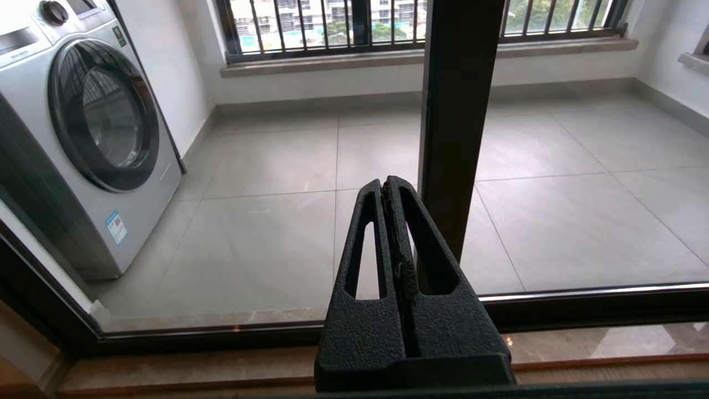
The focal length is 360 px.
Operator: Where along the depth axis is the surface at (578, 195), counting from the camera? I need it in m.
Robot: Maybe 1.53 m.
Operator: Guess how far the surface at (230, 234) is from the lens. I need it in m.
Robot: Roughly 1.48 m.
Operator: Where along the depth axis is the surface at (266, 296), counting from the camera? I need it in m.
Robot: Depth: 1.22 m.
Operator: Which is the more distant of the surface at (522, 220) and the surface at (154, 349)?
Robot: The surface at (522, 220) is the more distant one.
Operator: The surface at (75, 240) is less than 0.5 m from camera, true? True or false?
Robot: False.
Operator: dist the surface at (522, 220) to the surface at (75, 240)? I need it in m.
Robot: Around 1.62 m.
Operator: I need to know: is the surface at (628, 276) over 1.7 m from the camera? True or false?
Robot: False.
Operator: Work out how far the surface at (266, 296) is from the surface at (154, 349). I need it in m.
Robot: ~0.36 m
